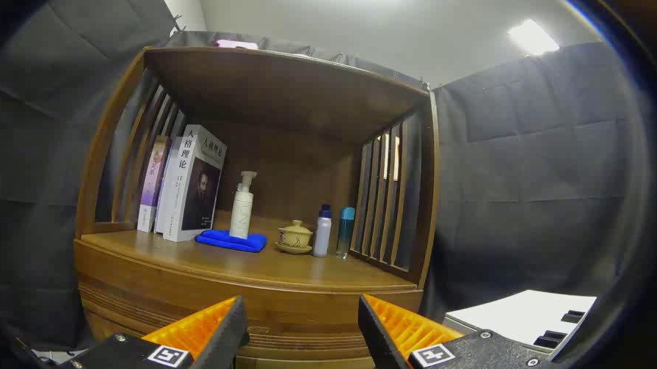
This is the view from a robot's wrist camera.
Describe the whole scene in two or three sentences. A wooden cabinet with slatted sides holds some upright books, a white pump bottle on something blue, a small lidded cup and two more bottles. Dark fabric hangs around it, and a ceiling light shines above. Two orange gripper fingers reach in from the bottom of the view.
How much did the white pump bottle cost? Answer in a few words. Can't tell from the photo.
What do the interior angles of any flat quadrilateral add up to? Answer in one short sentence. They add up to 360 degrees.
The lidded tea cup located at (295, 235) further away than the point located at (232, 240)? Yes or no? Yes.
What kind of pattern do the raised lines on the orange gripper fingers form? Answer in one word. Ridges
